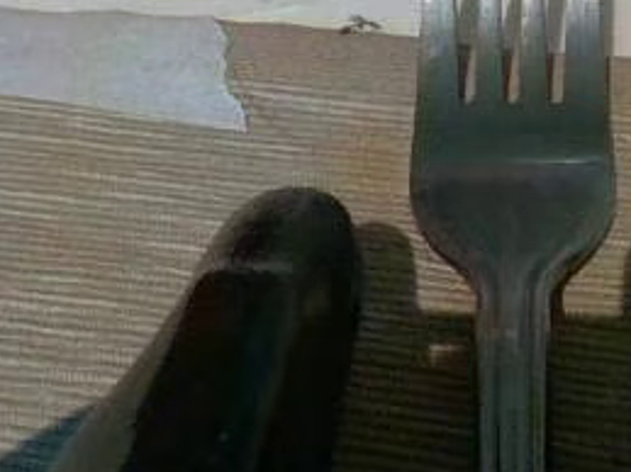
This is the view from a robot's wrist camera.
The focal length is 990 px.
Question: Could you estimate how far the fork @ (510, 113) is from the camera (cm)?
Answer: about 12.9 centimeters

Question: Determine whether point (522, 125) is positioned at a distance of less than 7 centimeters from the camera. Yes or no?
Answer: no

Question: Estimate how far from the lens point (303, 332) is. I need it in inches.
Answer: about 3.4 inches

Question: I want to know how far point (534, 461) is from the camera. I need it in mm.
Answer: about 93 millimeters

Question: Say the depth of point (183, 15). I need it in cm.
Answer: about 15.3 centimeters

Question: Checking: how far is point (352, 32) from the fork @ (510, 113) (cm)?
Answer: about 2.8 centimeters

